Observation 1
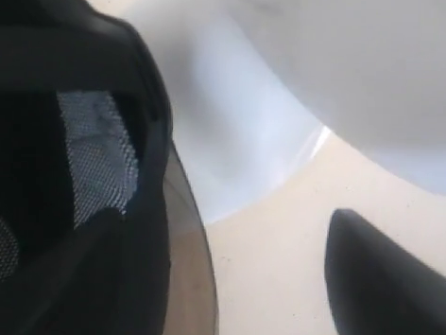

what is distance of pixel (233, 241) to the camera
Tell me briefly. Estimated at 0.327m.
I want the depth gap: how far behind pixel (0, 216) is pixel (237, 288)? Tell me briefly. 0.061m farther.
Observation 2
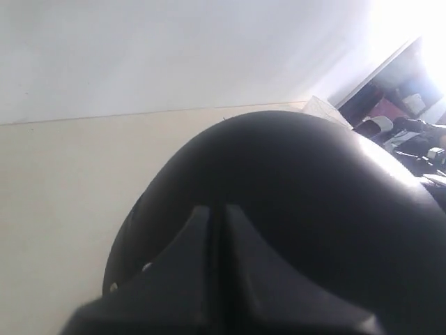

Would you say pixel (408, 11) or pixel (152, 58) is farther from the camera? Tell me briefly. It would be pixel (408, 11).
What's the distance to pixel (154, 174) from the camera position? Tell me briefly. That's 0.677m.
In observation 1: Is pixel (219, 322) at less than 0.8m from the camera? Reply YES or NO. YES
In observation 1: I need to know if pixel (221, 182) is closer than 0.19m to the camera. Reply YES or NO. NO
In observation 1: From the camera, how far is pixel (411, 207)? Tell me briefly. Close to 0.385m.
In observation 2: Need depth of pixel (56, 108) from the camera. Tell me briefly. I'd say 0.588m.
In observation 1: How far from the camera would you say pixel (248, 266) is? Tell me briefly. Maybe 0.326m.
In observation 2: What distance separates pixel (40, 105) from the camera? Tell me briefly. It's about 0.556m away.
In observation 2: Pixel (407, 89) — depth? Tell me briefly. 3.020m or so.
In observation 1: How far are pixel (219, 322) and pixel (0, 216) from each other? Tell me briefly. They're about 0.148m apart.
